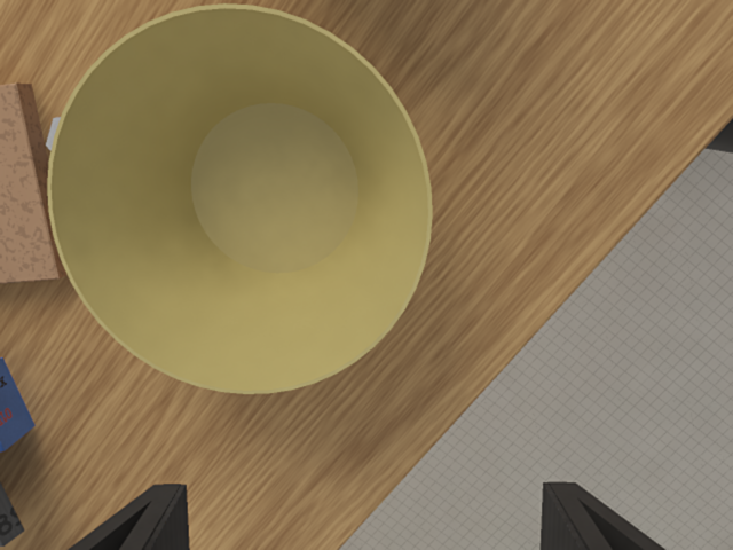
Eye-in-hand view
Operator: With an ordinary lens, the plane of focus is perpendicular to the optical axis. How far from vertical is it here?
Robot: Approx. 75°
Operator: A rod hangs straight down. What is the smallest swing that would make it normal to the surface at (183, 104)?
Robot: Approx. 63°
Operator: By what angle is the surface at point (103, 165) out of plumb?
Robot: Approx. 26°
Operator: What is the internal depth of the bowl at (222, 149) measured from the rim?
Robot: Approx. 7.4 cm
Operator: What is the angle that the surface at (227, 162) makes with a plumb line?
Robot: Approx. 90°
